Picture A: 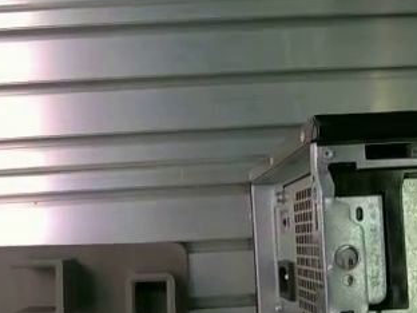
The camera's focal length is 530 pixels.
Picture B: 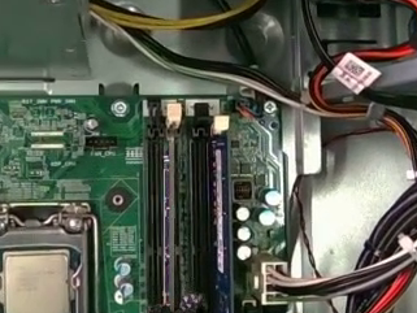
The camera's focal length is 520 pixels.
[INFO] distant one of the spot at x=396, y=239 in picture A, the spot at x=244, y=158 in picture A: the spot at x=244, y=158 in picture A
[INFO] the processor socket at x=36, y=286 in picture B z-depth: 22.9 centimeters
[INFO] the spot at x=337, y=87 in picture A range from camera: 39.7 centimeters
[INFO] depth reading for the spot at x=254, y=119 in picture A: 38.7 centimeters
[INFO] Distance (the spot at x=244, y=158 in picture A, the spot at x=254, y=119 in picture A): 2.9 centimeters
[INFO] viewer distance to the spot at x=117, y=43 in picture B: 25.1 centimeters
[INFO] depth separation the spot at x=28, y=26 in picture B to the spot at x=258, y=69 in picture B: 12.9 centimeters
